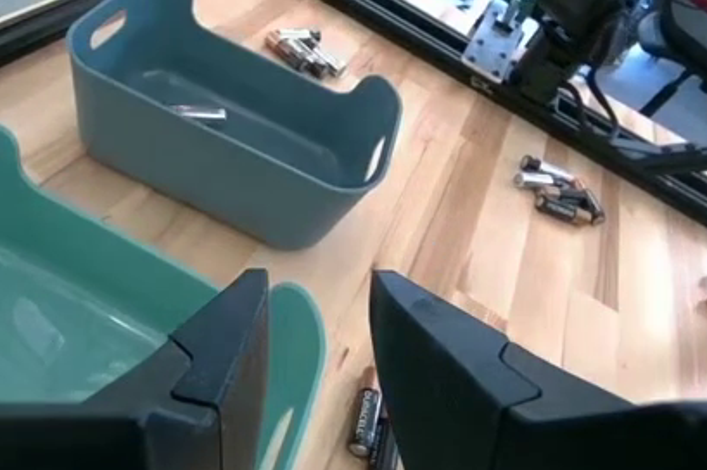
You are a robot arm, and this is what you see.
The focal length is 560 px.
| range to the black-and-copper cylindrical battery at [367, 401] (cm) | 30.7 |
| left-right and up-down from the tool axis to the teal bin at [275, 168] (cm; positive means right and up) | [-0.8, -3.3] |
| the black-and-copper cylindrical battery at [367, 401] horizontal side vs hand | right |
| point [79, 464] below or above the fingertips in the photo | below |
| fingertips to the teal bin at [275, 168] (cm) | 20.4 |
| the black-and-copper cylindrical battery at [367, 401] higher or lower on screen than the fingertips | lower |
